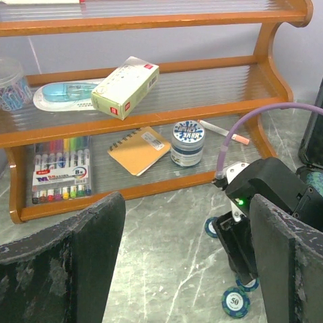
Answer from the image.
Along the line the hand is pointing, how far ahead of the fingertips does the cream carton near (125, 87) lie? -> Roughly 11.1 inches
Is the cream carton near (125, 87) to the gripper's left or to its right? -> Left
